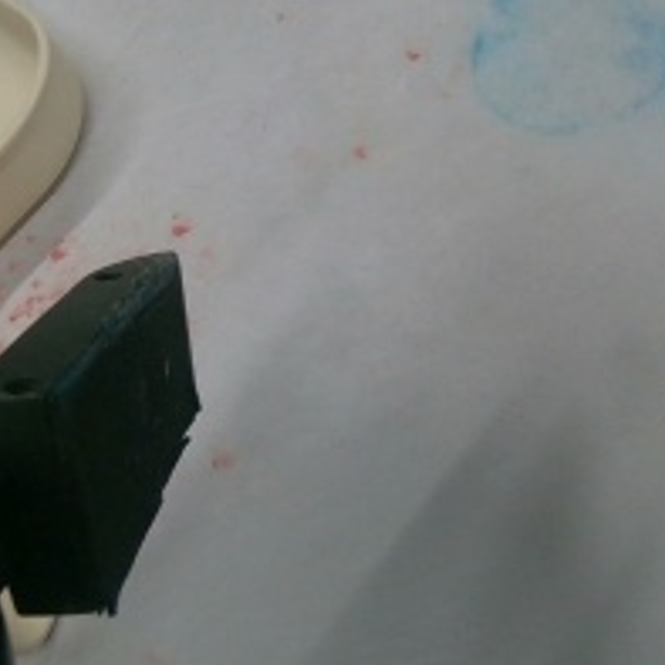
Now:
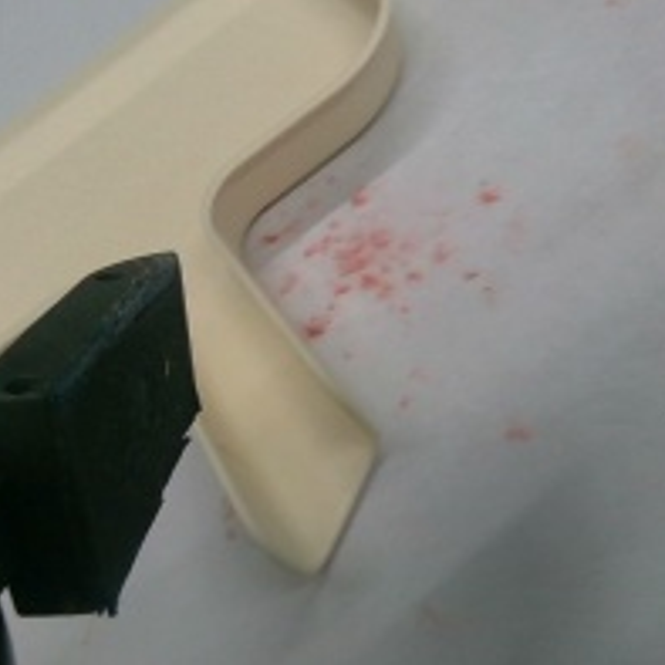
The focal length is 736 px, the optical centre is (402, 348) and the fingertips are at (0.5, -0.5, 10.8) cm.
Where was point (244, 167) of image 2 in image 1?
out of view
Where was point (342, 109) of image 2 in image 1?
[20, 165]
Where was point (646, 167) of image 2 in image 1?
[321, 174]
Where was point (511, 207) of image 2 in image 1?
[201, 236]
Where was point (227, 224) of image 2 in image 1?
out of view
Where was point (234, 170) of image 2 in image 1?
out of view
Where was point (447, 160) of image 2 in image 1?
[139, 199]
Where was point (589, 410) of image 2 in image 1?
[286, 424]
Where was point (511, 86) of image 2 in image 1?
[194, 114]
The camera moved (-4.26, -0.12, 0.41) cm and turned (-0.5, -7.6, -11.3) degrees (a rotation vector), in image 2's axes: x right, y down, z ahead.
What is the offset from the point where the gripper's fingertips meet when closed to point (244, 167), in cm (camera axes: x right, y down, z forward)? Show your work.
Match in image 1: out of view, so can't triangulate
Depth by eye ≈ 17.2 cm
Right of the camera = (x − centre x) × depth ÷ focal length = (244 − 402) × 17.2 ÷ 736 = -3.7 cm
Down from the camera = (y − centre y) × depth ÷ focal length = (167 − 348) × 17.2 ÷ 736 = -4.2 cm
Offset = (right, down, depth) − fingertips = (-3.7, -4.2, 17.2) − (0.5, -0.5, 10.8) = (-4.2, -3.7, 6.4) cm
If I closed now, would that point be between the fingertips? no
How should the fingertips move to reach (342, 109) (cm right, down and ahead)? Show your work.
Match in image 1: (20, 165)
Lens distortion: small
Corrected for the turn = (20, 165) rotated by (0.5, 7.6, 11.3) degrees = (176, 110)
Shift in x = 176 − 342 = -166 px
Pixels from centre = 176 − 402 = -226 px
Depth = (focal length × move right − pixels from centre × move ahead) ÷ shift = (736 × (-4.26) − (-226) × 0.41) ÷ (-166) = (-3135.36 − (-92.66)) ÷ (-166) = -3042.7 ÷ (-166) = 18.3 cm
Right of the camera = (x − centre x) × depth ÷ focal length = (342 − 402) × 18.3 ÷ 736 = -1.5 cm
Down from the camera = (y − centre y) × depth ÷ focal length = (109 − 348) × 18.3 ÷ 736 = -5.9 cm
Offset = (right, down, depth) − fingertips = (-1.5, -5.9, 18.3) − (0.5, -0.5, 10.8) = (-2.0, -5.4, 7.5) cm
If I closed now, would that point be between the fingertips? no
